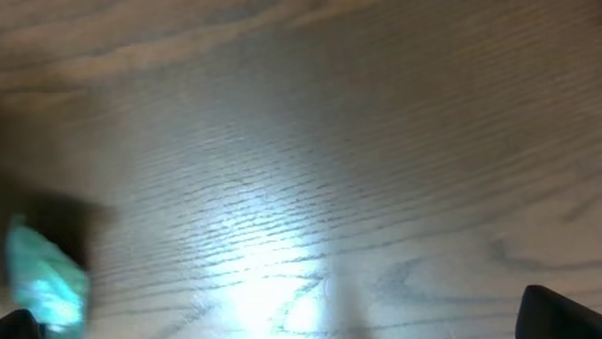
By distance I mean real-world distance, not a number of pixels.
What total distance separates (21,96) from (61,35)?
0.173 ft

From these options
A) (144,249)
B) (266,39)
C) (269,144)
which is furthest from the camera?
(144,249)

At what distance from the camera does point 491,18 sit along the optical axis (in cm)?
29.3

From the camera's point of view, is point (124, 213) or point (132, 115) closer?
point (132, 115)

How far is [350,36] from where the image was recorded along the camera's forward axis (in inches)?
11.63

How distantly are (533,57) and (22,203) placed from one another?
1.188 feet

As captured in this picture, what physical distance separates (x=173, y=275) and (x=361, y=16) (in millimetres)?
228

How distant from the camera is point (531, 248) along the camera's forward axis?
0.344 meters

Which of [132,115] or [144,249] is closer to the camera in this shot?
[132,115]

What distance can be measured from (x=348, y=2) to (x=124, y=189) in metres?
0.198

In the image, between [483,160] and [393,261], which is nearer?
[483,160]

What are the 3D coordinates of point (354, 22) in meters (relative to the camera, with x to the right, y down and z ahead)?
(0.032, -0.091, 0.293)

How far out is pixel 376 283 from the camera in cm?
35.3

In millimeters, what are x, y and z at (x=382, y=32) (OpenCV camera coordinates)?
(50, -85, 295)

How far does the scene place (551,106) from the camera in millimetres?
311

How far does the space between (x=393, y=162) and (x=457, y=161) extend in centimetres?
4.2

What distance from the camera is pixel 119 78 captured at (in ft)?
0.992

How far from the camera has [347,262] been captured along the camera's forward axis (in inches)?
13.67

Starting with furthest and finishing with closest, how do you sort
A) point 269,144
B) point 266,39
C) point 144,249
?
point 144,249 → point 269,144 → point 266,39

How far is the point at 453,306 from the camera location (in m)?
0.359

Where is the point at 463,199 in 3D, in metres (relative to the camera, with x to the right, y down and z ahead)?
(0.110, 0.020, 0.331)

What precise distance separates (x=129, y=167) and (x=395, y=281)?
209 millimetres

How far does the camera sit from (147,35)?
294 millimetres
